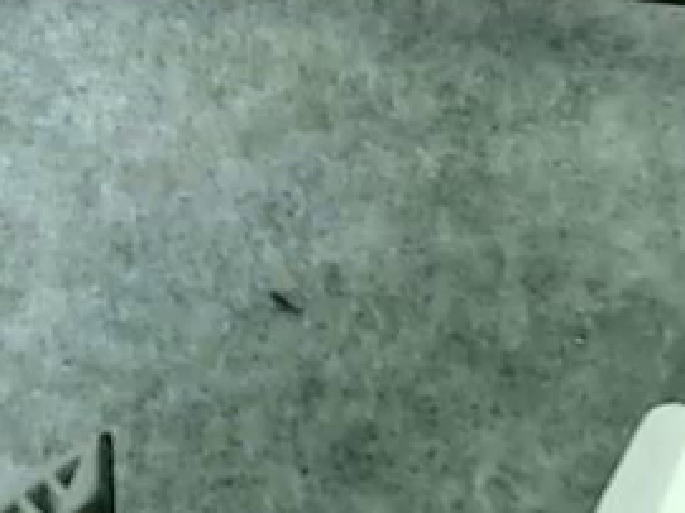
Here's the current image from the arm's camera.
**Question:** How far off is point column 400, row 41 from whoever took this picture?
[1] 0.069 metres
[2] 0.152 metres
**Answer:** [2]

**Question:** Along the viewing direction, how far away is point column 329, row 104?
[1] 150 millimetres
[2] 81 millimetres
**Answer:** [1]

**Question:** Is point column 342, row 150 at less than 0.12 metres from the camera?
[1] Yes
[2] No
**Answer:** [2]

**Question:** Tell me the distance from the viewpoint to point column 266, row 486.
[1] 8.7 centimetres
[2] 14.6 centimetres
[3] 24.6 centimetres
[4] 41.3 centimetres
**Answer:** [2]

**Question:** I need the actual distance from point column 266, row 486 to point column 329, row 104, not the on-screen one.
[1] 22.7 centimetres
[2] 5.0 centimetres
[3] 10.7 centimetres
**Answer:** [2]

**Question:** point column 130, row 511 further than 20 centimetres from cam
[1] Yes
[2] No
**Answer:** [2]

